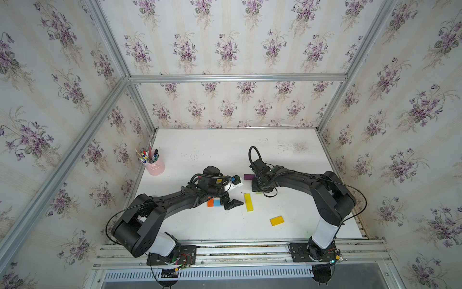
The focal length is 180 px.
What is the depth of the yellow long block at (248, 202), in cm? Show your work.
Opposite edges: (247, 192), (250, 211)
Actual span ≈ 9.6 cm
Apparent span = √((250 - 247)² + (211 - 192)²) = 19 px
Distance from the camera = focal length · actual span / apparent span = 180 · 9.6 / 19 = 90.9 cm
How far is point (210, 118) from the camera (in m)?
1.222
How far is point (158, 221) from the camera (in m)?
0.445
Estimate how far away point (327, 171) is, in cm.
53.7
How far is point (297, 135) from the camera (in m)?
1.231
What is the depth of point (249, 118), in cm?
123.3
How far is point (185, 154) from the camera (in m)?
1.098
